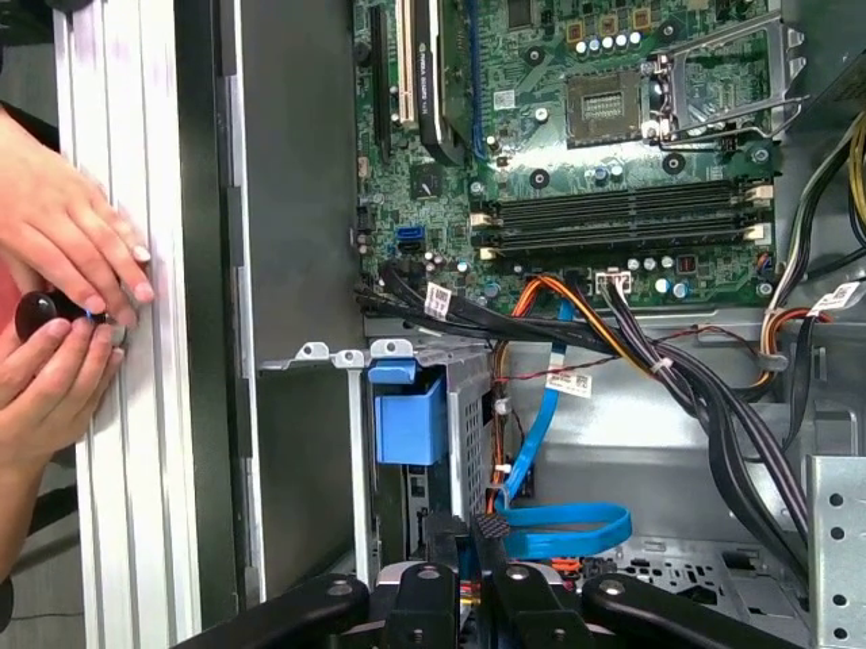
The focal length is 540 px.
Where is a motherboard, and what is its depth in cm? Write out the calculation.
Position in the image: (524, 152)
Endpoints: (357, 156), (777, 156)
Span in pixels = 777 - 357 = 420 px
Real span ≈ 25.0 cm
Depth = focal length × real span / span in pixels = 540 × 25.0 / 420 = 32.1 cm
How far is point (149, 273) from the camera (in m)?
0.44
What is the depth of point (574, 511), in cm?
22.1
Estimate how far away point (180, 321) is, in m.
0.43
